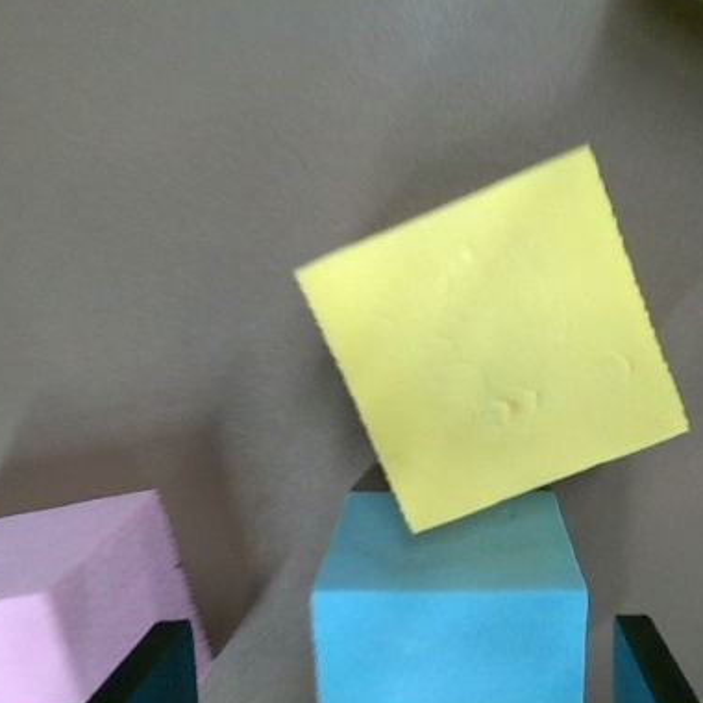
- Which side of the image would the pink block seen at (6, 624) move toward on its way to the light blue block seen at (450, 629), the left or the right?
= right
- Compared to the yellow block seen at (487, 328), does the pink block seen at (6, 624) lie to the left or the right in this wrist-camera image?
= left
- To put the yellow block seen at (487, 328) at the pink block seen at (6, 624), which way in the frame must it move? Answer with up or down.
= down
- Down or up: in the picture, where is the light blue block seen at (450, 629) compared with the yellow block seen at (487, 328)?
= down
